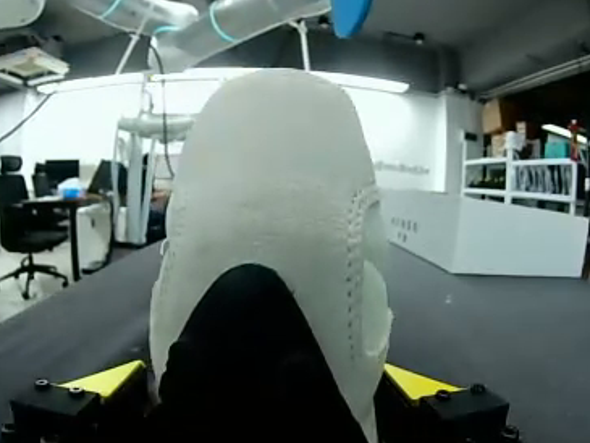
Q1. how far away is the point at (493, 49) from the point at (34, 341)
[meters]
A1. 5.061m

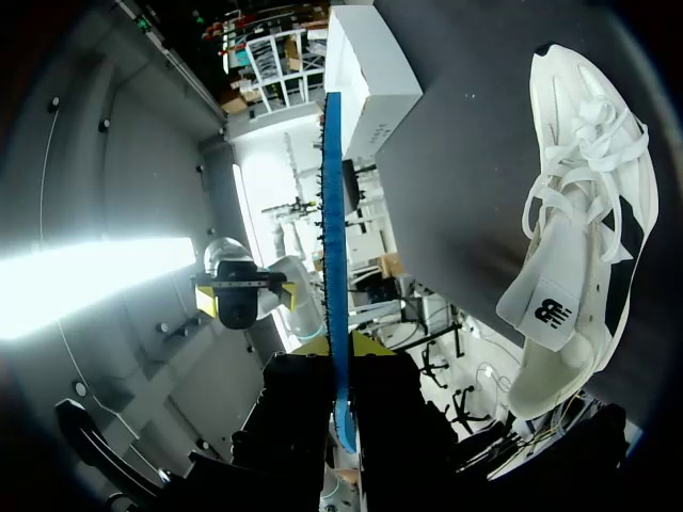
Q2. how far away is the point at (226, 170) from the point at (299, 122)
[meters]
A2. 1.904m

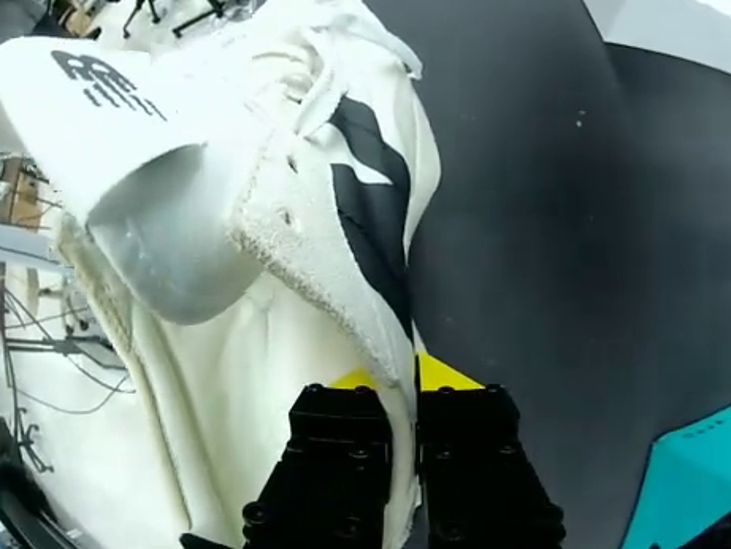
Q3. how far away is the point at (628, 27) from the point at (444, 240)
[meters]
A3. 0.304m

